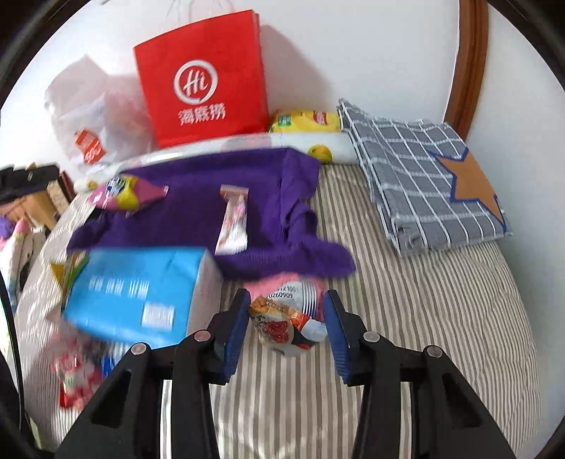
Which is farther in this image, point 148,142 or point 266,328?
point 148,142

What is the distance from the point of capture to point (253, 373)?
15.0cm

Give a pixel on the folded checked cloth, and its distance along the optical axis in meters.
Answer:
[420,184], 0.261 meters

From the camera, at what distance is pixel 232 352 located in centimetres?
7.5

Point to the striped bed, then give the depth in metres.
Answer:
(424, 318), 0.170 metres

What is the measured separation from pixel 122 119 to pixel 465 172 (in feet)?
2.162

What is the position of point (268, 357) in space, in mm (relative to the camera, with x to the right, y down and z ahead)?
(-15, 96, 159)

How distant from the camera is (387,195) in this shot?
0.229 m

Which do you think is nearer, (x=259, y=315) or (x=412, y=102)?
(x=259, y=315)

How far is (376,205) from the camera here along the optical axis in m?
0.265

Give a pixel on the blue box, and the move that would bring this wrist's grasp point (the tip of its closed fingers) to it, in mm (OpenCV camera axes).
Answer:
[138,290], offset (-114, 1, 4)

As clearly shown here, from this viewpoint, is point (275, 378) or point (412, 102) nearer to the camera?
point (275, 378)

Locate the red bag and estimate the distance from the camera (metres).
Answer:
(205, 81), 0.273 metres

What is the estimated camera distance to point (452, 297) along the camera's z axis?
0.179m

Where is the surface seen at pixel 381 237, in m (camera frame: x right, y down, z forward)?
(0.111, -0.003, 0.239)

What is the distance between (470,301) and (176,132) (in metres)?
0.536

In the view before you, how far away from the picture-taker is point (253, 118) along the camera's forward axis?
0.331 meters

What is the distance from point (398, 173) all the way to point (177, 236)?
30.1cm

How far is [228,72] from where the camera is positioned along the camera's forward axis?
0.263 meters

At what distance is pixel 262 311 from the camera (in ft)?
0.357

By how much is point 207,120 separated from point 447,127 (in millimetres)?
483
